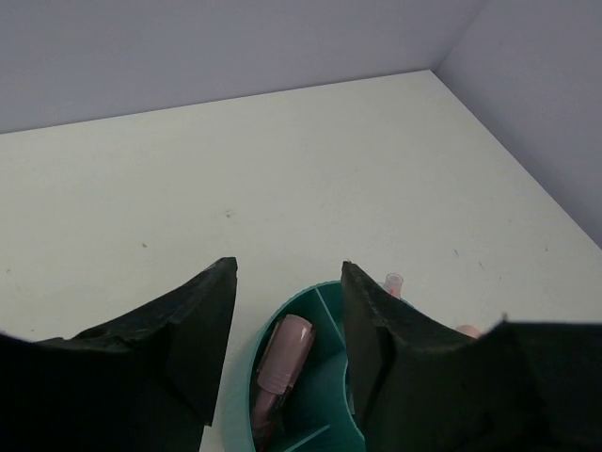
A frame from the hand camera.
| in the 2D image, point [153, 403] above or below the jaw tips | below |
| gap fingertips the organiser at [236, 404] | 100 mm |
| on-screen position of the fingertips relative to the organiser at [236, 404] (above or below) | above |
